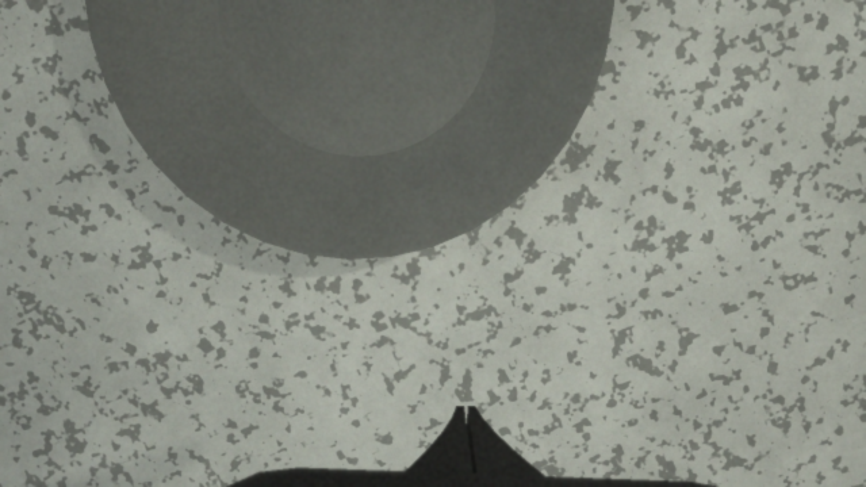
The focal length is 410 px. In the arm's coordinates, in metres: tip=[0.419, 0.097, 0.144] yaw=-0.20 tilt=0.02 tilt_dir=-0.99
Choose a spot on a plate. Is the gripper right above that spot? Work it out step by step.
Plate: pixel (352, 108)
Where the gripper would land: (451, 324)
Offset right in the picture: about -0.053 m
Offset up in the picture: about 0.111 m
Picture right, in the arm's axes = (cos(yaw), sin(yaw)) = (cos(-0.20), sin(-0.20)) = (0.980, -0.199)
Picture up, in the arm's axes = (-sin(yaw), cos(yaw)) = (0.199, 0.980)
Move = offset right * picture right + offset up * picture up = -0.053 * (0.980, -0.199) + 0.111 * (0.199, 0.980) = (-0.030, 0.119) m
Target = tip + move = (0.419, 0.097) + (-0.030, 0.119) = (0.389, 0.216) m
Length of the move = sqrt((-0.030)^2 + 0.119^2) = 0.123 m
Lined up (within 0.02 m)? 0.123 >= 0.02, so no
